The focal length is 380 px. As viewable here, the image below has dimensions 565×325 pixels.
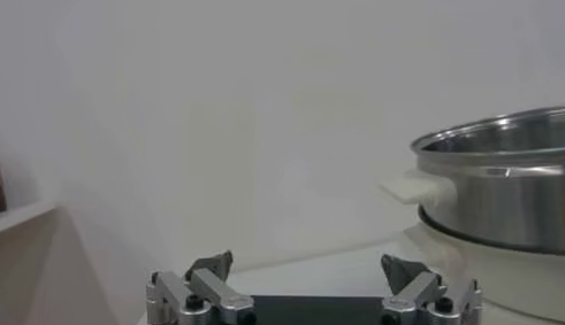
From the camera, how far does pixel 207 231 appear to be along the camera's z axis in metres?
0.722

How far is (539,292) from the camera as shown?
26.9 centimetres

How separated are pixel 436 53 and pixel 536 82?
18.6 cm

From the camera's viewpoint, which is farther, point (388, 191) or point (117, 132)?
point (117, 132)

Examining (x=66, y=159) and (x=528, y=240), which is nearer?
(x=528, y=240)

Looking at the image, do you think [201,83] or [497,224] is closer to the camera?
[497,224]

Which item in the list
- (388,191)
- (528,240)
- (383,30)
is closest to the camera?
(528,240)

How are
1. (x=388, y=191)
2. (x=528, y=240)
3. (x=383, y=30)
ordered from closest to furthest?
(x=528, y=240) < (x=388, y=191) < (x=383, y=30)

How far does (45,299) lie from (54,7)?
1.795ft

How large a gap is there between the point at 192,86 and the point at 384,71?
341 millimetres

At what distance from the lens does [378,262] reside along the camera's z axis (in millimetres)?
649

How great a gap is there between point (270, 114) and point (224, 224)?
0.738 ft

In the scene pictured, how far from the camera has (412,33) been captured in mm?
659

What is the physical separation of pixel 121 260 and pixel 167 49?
0.406 m

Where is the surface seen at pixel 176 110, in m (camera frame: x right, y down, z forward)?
(-0.189, -0.092, 0.687)

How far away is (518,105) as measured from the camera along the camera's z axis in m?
0.664

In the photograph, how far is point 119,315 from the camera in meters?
0.754

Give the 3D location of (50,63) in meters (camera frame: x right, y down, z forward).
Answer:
(-0.407, -0.173, 0.676)

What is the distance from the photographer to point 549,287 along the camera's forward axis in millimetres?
263

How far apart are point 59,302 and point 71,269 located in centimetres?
7.7

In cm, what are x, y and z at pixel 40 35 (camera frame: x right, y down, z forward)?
(-41.8, -22.0, 66.9)

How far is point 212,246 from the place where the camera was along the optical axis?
727mm

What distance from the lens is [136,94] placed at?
2.239 ft
